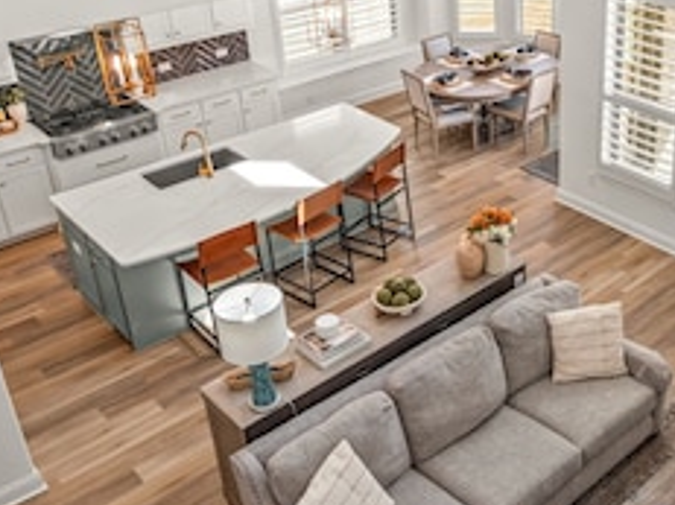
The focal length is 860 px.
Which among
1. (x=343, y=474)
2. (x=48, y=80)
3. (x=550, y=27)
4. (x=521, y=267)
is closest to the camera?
(x=343, y=474)

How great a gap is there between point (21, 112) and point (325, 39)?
3.72m

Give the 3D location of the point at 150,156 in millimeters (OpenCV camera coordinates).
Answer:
(-1897, -1091, 10036)

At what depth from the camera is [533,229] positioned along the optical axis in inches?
334

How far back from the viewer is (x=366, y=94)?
12045 millimetres

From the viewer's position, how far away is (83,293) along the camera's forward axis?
8.44 metres

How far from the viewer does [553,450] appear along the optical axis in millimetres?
5189

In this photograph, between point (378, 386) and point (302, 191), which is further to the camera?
point (302, 191)

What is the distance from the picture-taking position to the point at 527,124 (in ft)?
33.3

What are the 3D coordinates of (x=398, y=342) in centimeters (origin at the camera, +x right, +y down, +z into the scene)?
(44, 58, 578)

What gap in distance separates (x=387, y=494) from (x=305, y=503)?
561 mm

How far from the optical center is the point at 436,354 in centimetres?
545

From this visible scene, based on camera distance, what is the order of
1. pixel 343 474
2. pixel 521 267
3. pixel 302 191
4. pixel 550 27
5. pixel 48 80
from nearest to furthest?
pixel 343 474
pixel 521 267
pixel 302 191
pixel 48 80
pixel 550 27

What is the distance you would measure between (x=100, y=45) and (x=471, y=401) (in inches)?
245

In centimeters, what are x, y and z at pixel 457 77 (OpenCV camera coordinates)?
(148, -216, 1042)

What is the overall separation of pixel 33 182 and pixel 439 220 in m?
3.99

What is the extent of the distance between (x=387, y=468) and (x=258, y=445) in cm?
73

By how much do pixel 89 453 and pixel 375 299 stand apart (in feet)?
7.32

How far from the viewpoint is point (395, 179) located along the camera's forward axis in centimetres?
829

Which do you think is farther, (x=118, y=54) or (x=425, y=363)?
(x=118, y=54)

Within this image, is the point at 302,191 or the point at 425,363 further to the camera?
the point at 302,191

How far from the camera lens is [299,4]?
11.2 meters

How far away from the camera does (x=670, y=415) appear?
5925mm
